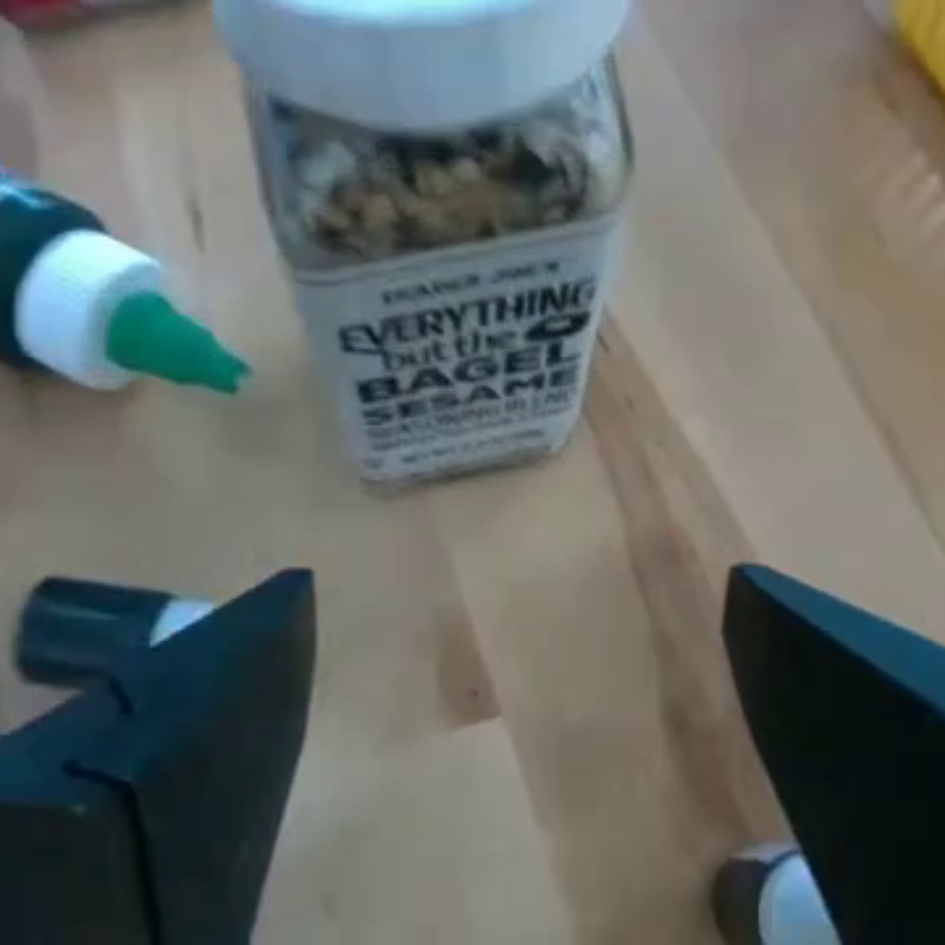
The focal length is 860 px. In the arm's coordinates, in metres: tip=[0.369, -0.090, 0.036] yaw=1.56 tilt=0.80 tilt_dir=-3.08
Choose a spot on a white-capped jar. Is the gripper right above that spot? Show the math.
White-capped jar: at (439, 237)
Spot straight below the gripper: (536, 679)
Gap right in the picture ≈ -0.010 m
Gap up in the picture ≈ 0.035 m
Picture right, in the arm's axes = (cos(yaw), sin(yaw)) = (cos(1.56), sin(1.56)) = (0.011, 1.000)
Picture up, in the arm's axes = (-sin(yaw), cos(yaw)) = (-1.000, 0.011)
Move = gap right × picture right + gap up × picture up = -0.010 × (0.011, 1.000) + 0.035 × (-1.000, 0.011) = (-0.035, -0.010) m
Goal = tip + move = (0.369, -0.090) + (-0.035, -0.010) = (0.334, -0.100) m
Length of the move = √((-0.035)² + (-0.010)²) = 0.036 m
Lined up (within 0.02 m)? 0.036 ≥ 0.02, so no
